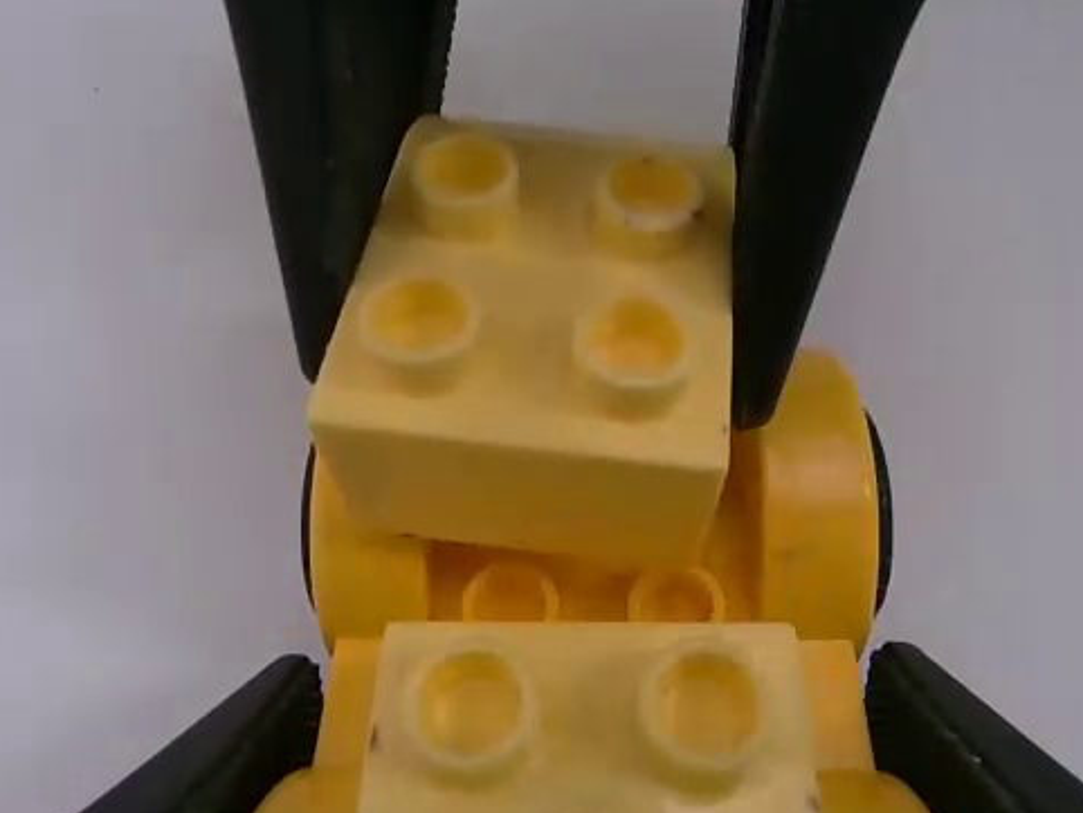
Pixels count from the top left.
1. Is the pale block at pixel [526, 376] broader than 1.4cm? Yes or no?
Yes.
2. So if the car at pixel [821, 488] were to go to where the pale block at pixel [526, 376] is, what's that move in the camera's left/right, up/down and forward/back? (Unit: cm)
left by 2.7; up by 1.1; back by 1.4
